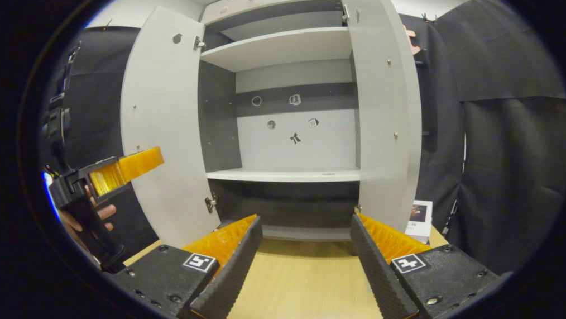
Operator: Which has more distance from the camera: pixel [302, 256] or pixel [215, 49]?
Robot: pixel [302, 256]
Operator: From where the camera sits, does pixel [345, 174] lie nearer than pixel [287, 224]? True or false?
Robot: true
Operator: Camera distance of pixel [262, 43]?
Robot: approx. 413 millimetres
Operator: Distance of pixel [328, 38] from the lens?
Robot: approx. 383 millimetres
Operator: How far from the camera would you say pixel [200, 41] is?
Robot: approx. 428 millimetres
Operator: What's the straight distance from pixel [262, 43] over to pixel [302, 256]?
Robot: approx. 811 millimetres
